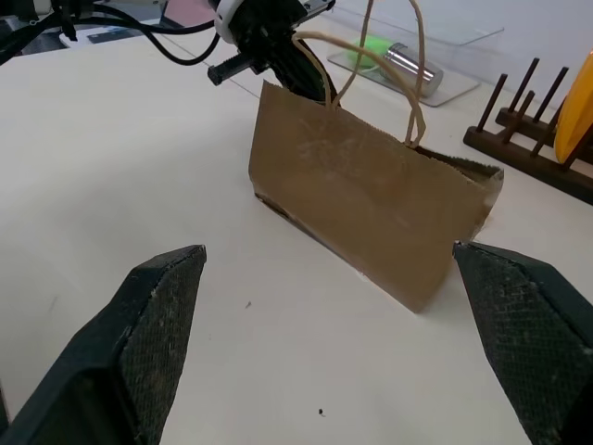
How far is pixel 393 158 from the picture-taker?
254 millimetres

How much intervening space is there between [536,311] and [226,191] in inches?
13.13

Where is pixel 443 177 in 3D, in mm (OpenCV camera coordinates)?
(97, -29, 235)

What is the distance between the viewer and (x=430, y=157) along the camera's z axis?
0.24 metres

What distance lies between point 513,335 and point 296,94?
0.26 meters

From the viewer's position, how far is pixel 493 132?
52.1 centimetres

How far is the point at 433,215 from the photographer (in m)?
0.25

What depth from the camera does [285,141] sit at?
314 mm

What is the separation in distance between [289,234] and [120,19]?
0.23 m

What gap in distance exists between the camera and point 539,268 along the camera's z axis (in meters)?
0.07

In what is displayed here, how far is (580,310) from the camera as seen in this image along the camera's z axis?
0.06m

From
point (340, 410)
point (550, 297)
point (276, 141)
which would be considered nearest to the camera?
point (550, 297)

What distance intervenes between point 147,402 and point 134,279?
0.02m

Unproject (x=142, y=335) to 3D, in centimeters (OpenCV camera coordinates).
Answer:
(-2.7, 2.0, 6.3)

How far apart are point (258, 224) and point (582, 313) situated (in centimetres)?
29.7

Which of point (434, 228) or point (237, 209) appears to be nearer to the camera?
point (434, 228)

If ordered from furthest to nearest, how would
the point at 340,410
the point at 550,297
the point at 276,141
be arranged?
the point at 276,141 > the point at 340,410 > the point at 550,297

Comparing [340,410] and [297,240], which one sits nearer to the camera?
[340,410]

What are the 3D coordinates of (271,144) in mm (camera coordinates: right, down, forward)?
(-19, -69, 325)

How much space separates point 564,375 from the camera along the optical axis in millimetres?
62

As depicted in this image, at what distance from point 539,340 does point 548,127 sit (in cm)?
49.9

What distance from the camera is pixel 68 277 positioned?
28.9 centimetres

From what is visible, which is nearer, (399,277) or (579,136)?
(399,277)
